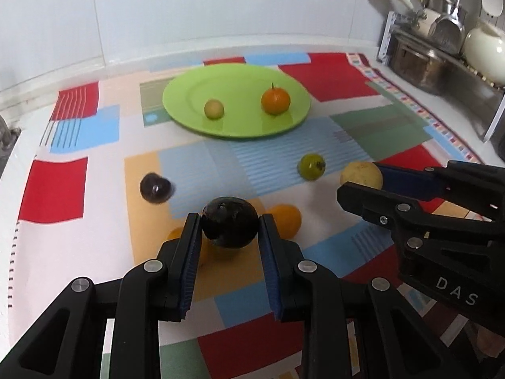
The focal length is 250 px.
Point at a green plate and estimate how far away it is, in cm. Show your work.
Position in the image: (193, 95)
Opposite edges: (162, 101), (311, 101)
Size in pixels = 311 - 162 = 149 px
Real size ≈ 21.5 cm
Distance from the camera = focal length · real size / size in pixels = 250 · 21.5 / 149 = 36.1 cm
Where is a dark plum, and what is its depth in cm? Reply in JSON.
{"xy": [229, 223], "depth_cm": 10.5}
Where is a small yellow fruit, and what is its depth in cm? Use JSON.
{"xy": [213, 109], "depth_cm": 31.3}
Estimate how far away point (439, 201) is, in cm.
22.6
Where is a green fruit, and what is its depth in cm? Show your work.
Position in the image: (311, 167)
Opposite edges: (311, 153), (311, 181)
Size in pixels = 181 - 153 = 28 px
Real size ≈ 2.9 cm
Distance from the camera = focal length · real size / size in pixels = 250 · 2.9 / 28 = 25.9 cm
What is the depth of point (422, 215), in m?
0.085
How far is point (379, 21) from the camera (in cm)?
52.3
